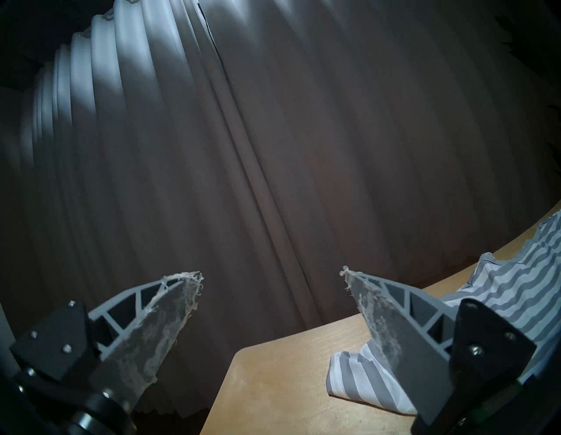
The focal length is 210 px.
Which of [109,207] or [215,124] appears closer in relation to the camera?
[215,124]

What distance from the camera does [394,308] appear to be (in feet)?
0.24

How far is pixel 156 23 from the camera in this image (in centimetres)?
95.8

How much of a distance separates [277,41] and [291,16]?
177 millimetres

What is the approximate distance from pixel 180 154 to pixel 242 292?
0.71 metres

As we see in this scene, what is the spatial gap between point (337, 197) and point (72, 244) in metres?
1.47

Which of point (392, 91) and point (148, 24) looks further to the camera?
point (148, 24)

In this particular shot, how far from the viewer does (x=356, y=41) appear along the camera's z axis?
0.89 meters

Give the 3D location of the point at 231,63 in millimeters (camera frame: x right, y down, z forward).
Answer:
(-218, -737, 951)

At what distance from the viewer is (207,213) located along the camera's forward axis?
972 millimetres

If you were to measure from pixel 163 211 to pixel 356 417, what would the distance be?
1.04 meters

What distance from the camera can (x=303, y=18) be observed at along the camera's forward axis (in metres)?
0.91

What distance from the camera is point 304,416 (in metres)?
0.21

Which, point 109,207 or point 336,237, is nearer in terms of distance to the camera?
point 336,237

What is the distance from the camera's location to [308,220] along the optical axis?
3.103 feet

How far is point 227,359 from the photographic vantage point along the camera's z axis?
98.2 cm

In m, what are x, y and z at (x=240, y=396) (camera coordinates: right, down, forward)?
(-0.053, 0.262, 0.274)

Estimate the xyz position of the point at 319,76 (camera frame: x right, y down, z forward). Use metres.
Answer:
(0.195, -0.640, 0.918)

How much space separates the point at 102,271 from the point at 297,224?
3.579 feet

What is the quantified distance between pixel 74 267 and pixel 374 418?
1.55m

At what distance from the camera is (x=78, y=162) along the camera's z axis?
102.9 centimetres
